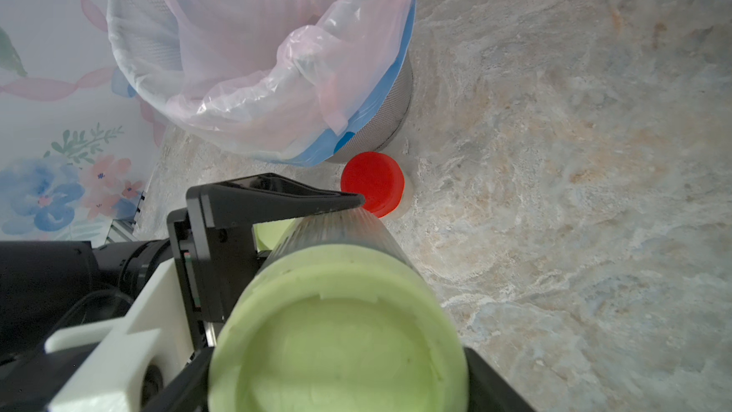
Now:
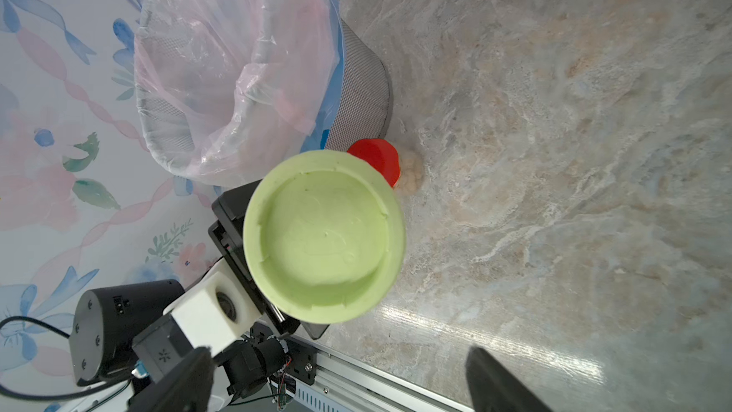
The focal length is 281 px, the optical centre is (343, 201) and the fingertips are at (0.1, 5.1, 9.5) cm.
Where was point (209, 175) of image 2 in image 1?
[197, 127]
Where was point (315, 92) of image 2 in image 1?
[361, 89]
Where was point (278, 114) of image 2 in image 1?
[316, 97]
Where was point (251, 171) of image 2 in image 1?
[252, 143]
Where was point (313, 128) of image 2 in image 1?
[341, 127]
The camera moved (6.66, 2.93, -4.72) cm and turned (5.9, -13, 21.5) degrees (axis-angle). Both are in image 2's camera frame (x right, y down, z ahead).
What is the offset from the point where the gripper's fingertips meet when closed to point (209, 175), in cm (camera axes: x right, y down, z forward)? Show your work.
Match in image 1: (197, 127)
Lens distortion: small
With the camera's turn undone = (197, 127) rotated by (-5.9, 13, -21.5) degrees = (261, 203)
Shift in x = 261 − 209 = 52 px
Pixels from centre = 261 − 343 = -82 px
Depth = (focal length × move right − pixels from centre × move ahead) ÷ shift = (281 × 6.66 − (-82) × (-4.72)) ÷ 52 = (1871.46 − 387.04) ÷ 52 = 1484.42 ÷ 52 = 28.5 cm
Right of the camera ≈ -13.5 cm
Down from the camera ≈ -2.5 cm
From the fingertips = (right, down, depth) − fingertips = (-13.5, -2.5, 28.5) − (0.1, 5.1, 9.5) = (-13.6, -7.6, 19.0) cm
Would the fingertips close on that exact spot? no
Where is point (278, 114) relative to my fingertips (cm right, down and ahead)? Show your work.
Match in image 1: (316, 97)
Lens distortion: small
With the camera's turn undone = (316, 97) rotated by (-5.9, 13, -21.5) degrees = (349, 134)
Shift in x = 349 − 278 = 71 px
Pixels from centre = 349 − 343 = 6 px
Depth = (focal length × move right − pixels from centre × move ahead) ÷ shift = (281 × 6.66 − 6 × (-4.72)) ÷ 71 = (1871.46 − (-28.32)) ÷ 71 = 1899.78 ÷ 71 = 26.8 cm
Right of the camera ≈ -6.2 cm
Down from the camera ≈ -7.8 cm
From the fingertips = (right, down, depth) − fingertips = (-6.2, -7.8, 26.8) − (0.1, 5.1, 9.5) = (-6.3, -12.9, 17.3) cm
Would the fingertips close on that exact spot? no
